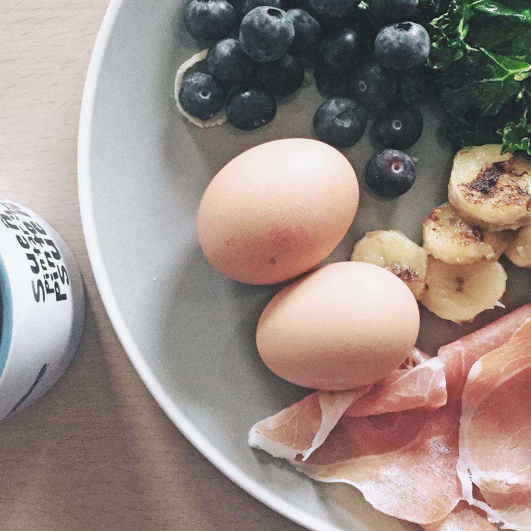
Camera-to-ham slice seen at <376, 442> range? 27.8 centimeters
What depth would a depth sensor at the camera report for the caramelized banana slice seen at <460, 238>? 27.1 centimeters
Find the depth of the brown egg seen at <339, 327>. 24.6 centimeters
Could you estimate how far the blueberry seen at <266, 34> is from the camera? 25.2 centimeters
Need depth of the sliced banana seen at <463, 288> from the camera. 27.7 centimeters
